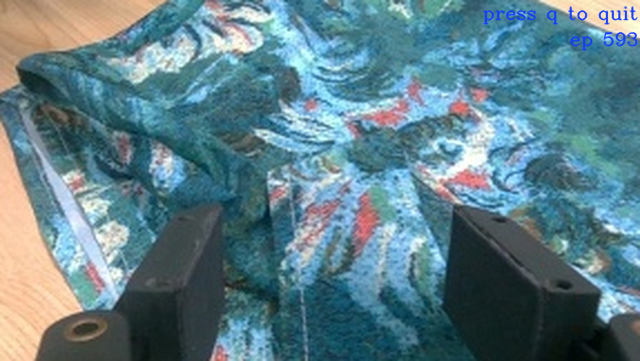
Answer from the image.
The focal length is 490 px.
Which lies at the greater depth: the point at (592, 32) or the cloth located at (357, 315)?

point at (592, 32)

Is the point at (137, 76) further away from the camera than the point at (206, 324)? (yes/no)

Yes.

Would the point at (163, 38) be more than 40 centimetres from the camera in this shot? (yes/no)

No.

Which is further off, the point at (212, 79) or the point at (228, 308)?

point at (212, 79)

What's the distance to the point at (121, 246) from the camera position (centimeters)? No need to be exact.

14

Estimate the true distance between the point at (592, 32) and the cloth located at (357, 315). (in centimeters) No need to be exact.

16

